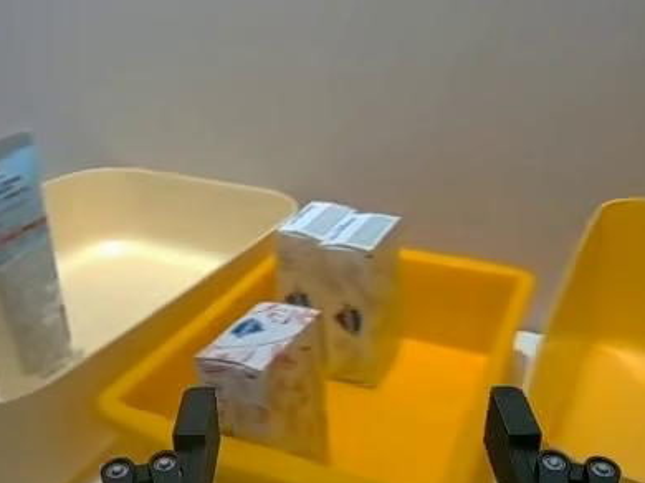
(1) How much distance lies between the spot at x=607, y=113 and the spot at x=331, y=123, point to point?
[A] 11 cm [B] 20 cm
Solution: B
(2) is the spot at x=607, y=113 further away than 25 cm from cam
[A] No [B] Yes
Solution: B
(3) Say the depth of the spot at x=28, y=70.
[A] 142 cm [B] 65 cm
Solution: B
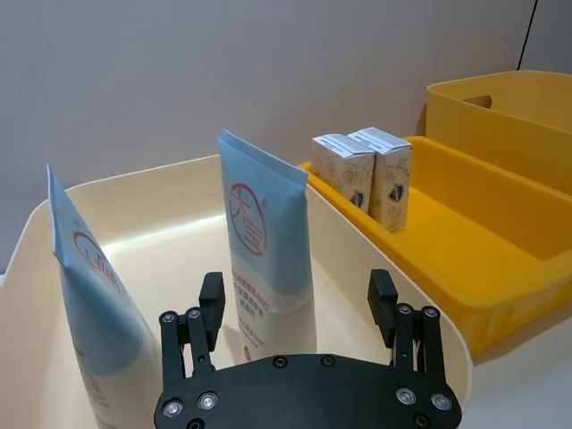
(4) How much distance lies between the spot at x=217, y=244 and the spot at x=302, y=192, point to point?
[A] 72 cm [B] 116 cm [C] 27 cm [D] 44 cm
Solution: C
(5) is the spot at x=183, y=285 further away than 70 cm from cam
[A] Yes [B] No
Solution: B
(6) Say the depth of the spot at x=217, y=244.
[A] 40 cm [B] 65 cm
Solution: A
